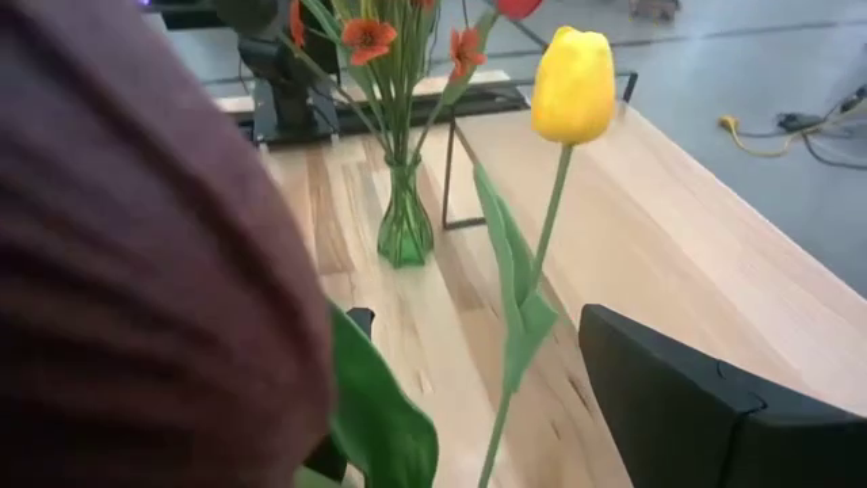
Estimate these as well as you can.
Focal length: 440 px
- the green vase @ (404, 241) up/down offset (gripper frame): down 111 millimeters
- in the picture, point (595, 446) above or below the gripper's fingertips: below
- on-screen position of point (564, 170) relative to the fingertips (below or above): above
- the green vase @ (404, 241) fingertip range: 381 millimeters
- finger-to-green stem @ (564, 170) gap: 128 millimeters
